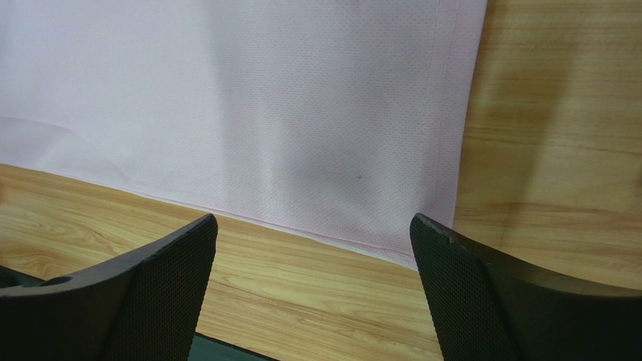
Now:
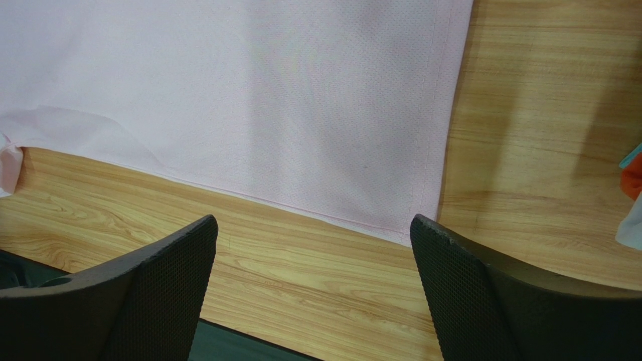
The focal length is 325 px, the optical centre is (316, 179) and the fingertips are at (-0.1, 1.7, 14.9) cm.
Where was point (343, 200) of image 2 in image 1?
[336, 216]
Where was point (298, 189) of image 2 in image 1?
[281, 204]
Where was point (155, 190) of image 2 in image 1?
[128, 205]
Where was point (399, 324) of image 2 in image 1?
[411, 346]
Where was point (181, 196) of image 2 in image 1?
[157, 211]
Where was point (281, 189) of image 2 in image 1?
[262, 205]
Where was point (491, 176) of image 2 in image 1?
[522, 184]
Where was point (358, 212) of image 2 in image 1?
[354, 229]
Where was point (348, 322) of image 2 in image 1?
[354, 342]
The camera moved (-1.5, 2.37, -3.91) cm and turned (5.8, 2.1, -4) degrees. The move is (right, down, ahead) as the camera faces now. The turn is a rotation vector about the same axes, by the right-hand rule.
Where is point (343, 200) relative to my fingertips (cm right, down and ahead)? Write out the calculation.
In image 1: (336, 216)
Lens distortion: small
With the camera's turn undone = (336, 216) rotated by (-5.8, -2.1, 4) degrees = (320, 251)
Shift in y = 251 - 200 = 51 px
Pixels from centre = 251 - 179 = 72 px
Depth = (focal length · move down - pixels from centre · move ahead) / shift = (325 · 2.37 - 72 · (-3.91)) / 51 = (770.25 - (-281.52)) / 51 = 1051.77 / 51 = 20.6 cm
Right of the camera = (x - centre x) · depth / focal length = (343 - 316) · 20.6 / 325 = 1.7 cm
Down from the camera = (y - centre y) · depth / focal length = (200 - 179) · 20.6 / 325 = 1.3 cm
Offset = (right, down, depth) - fingertips = (1.7, 1.3, 20.6) - (-0.1, 1.7, 14.9) = (1.8, -0.4, 5.7) cm
Would the fingertips close on that exact spot? no
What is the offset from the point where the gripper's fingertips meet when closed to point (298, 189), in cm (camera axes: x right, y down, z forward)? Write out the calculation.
In image 1: (281, 204)
Lens distortion: small
With the camera's turn undone = (281, 204) rotated by (-5.8, -2.1, 4) degrees = (266, 235)
Shift in y = 235 - 189 = 46 px
Pixels from centre = 235 - 179 = 56 px
Depth = (focal length · move down - pixels from centre · move ahead) / shift = (325 · 2.37 - 56 · (-3.91)) / 46 = (770.25 - (-218.96)) / 46 = 989.21 / 46 = 21.5 cm
Right of the camera = (x - centre x) · depth / focal length = (298 - 316) · 21.5 / 325 = -1.2 cm
Down from the camera = (y - centre y) · depth / focal length = (189 - 179) · 21.5 / 325 = 0.7 cm
Offset = (right, down, depth) - fingertips = (-1.2, 0.7, 21.5) - (-0.1, 1.7, 14.9) = (-1.1, -1.0, 6.6) cm
Would the fingertips close on that exact spot? no
